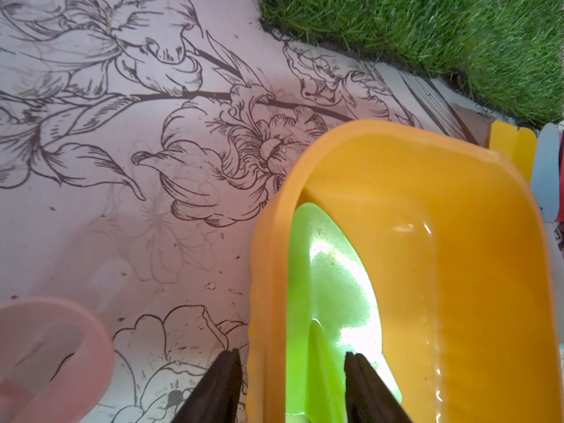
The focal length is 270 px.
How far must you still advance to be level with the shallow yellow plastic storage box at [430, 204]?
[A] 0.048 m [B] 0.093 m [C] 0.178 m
B
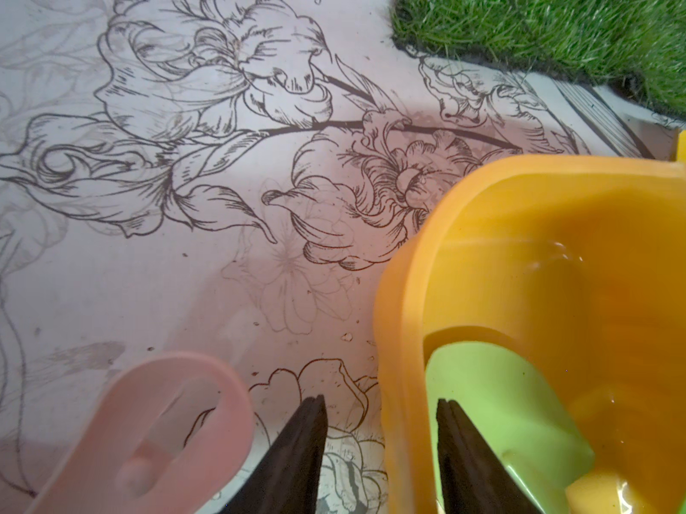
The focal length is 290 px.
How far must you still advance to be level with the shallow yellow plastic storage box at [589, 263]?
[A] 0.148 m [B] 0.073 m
B
